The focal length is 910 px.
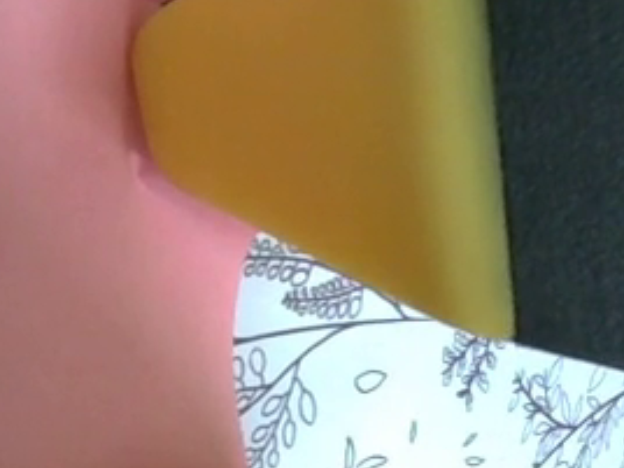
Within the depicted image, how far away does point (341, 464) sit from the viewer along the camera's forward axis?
11.9 cm

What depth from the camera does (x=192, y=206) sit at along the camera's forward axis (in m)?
0.094

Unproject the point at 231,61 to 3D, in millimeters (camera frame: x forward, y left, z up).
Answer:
(74, 7, 14)

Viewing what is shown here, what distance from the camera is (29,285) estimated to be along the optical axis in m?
0.081

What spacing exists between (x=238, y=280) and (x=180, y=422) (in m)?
0.017

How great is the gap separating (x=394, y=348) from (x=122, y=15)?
0.200 ft

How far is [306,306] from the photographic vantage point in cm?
11.0

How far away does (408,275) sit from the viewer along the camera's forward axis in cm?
6.7

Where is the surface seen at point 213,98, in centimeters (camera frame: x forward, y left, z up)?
(7.7, 0.8, 1.1)

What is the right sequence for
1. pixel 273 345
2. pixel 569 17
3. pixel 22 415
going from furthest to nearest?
1. pixel 273 345
2. pixel 22 415
3. pixel 569 17

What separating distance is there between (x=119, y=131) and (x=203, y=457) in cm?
3.7

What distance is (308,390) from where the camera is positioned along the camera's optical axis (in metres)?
0.112

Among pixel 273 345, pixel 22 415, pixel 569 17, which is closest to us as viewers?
pixel 569 17

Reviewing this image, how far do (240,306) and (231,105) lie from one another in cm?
3.2

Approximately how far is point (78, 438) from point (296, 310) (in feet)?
0.105

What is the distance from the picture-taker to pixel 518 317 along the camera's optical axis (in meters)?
0.065

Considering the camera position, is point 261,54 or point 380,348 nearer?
point 261,54

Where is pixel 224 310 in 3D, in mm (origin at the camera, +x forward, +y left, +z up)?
(99, 10, -8)

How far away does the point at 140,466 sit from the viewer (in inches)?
3.65

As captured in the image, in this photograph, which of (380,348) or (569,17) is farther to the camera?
(380,348)

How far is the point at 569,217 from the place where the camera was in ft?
0.204

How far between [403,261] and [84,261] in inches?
1.31

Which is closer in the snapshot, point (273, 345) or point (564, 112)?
point (564, 112)
